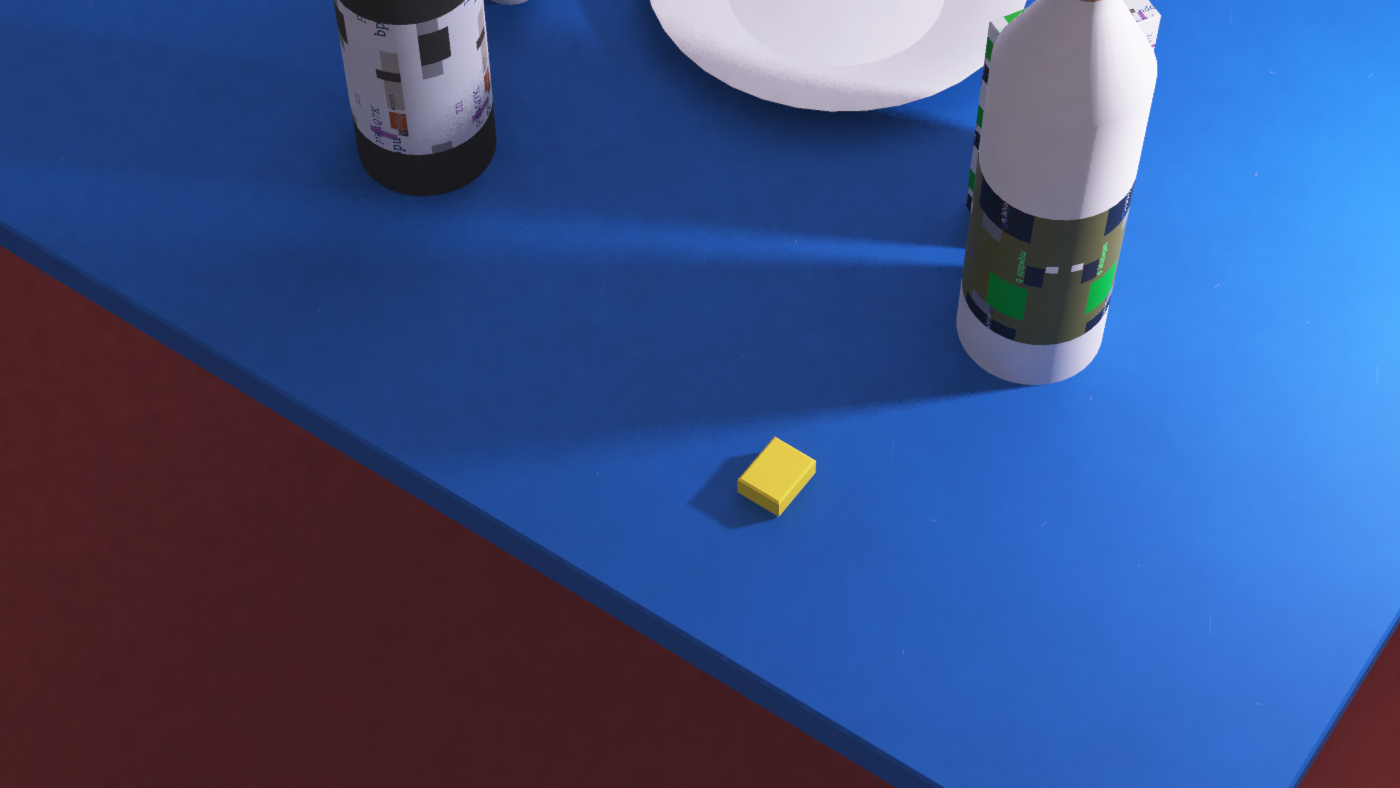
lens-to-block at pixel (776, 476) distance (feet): 5.0
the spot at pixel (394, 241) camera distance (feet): 5.3
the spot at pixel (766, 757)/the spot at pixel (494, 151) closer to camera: spot at pixel (494, 151)
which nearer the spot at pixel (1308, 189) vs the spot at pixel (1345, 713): spot at pixel (1308, 189)
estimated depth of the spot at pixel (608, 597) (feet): 4.9
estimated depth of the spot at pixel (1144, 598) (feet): 4.9
